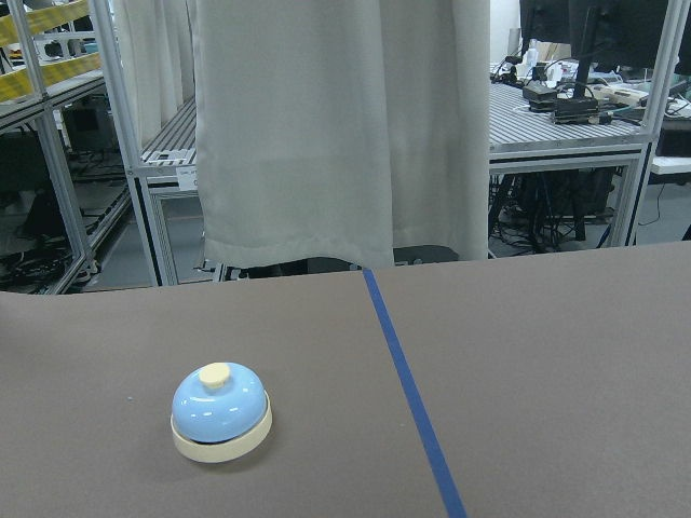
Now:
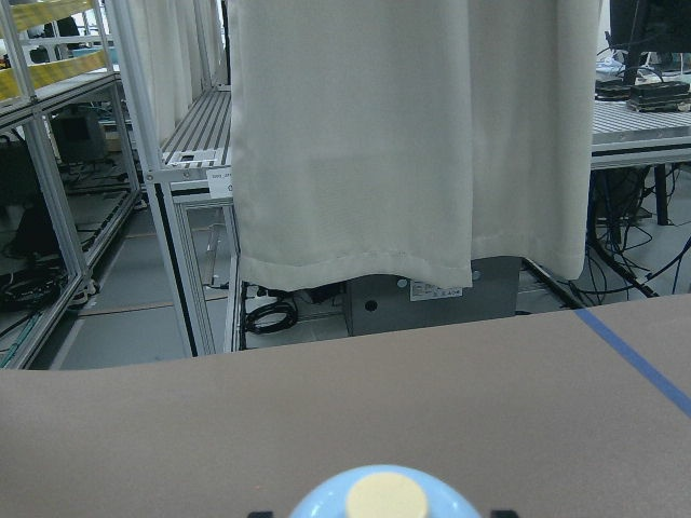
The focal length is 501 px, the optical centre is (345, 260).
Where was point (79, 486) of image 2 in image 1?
[43, 346]
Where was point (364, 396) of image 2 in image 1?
[211, 311]
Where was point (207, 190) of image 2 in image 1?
[177, 184]
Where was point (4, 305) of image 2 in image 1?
[15, 280]
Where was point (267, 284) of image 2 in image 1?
[230, 263]
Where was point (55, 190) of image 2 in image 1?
[62, 178]
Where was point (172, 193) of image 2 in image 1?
[148, 186]
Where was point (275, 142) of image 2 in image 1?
[231, 147]
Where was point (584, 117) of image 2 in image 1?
[479, 131]
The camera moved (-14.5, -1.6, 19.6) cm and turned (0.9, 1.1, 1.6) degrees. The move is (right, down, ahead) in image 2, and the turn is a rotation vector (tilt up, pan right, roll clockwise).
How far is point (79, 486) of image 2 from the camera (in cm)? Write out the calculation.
Match in image 1: (43, 346)
Lens distortion: small
Corrected for the turn = (43, 346) rotated by (-0.9, -1.1, -1.6) degrees = (31, 364)
Disparity in y = 364 - 486 = -122 px
Pixels from centre = 364 - 260 = 104 px
Depth = (focal length * move down - pixels from centre * move ahead) / disparity = (501 * (-1.6) - 104 * 19.6) / (-122) = (-801.6 - 2038.4) / (-122) = -2840 / (-122) = 23.3 cm
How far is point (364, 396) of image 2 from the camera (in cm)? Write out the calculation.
Match in image 1: (211, 311)
Lens distortion: small
Corrected for the turn = (211, 311) rotated by (-0.9, -1.1, -1.6) degrees = (202, 323)
Disparity in x = 202 - 364 = -162 px
Pixels from centre = 202 - 345 = -143 px
Depth = (focal length * move right - pixels from centre * move ahead) / disparity = (501 * (-14.5) - (-143) * 19.6) / (-162) = (-7264.5 - (-2802.8)) / (-162) = -4461.7 / (-162) = 27.5 cm
